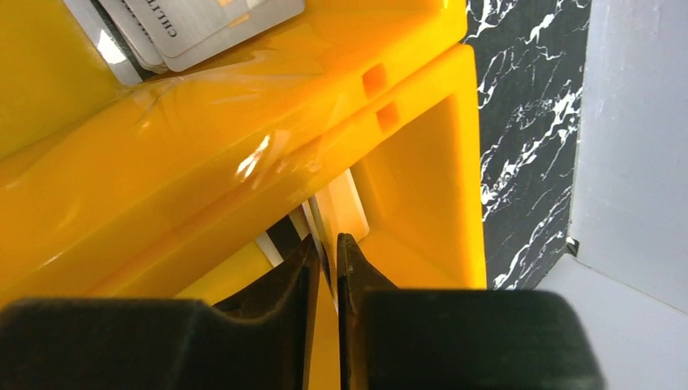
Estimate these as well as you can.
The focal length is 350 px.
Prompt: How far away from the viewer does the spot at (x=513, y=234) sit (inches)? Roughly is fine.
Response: 14 inches

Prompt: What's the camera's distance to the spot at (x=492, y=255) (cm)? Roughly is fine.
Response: 35 centimeters

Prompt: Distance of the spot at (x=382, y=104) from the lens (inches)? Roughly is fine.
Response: 3 inches

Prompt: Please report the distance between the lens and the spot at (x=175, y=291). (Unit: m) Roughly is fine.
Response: 0.07 meters

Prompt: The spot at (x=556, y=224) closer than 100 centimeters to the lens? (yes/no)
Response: yes

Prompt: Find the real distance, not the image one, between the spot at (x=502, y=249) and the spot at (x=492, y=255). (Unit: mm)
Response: 17 millimeters

